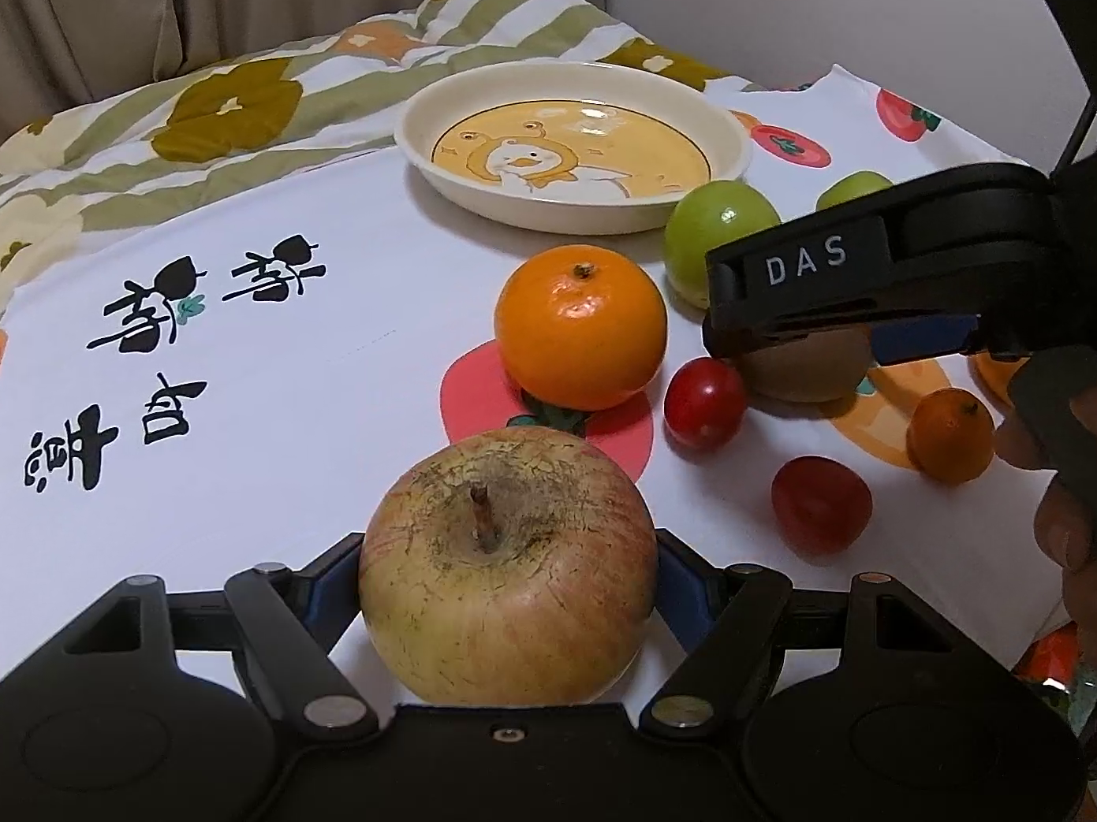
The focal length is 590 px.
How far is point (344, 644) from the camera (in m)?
0.16
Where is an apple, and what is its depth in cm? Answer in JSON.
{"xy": [510, 557], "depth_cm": 11.2}
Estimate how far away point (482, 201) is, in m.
0.26
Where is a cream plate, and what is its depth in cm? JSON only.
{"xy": [576, 148], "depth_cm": 32.6}
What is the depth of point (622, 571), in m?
0.11
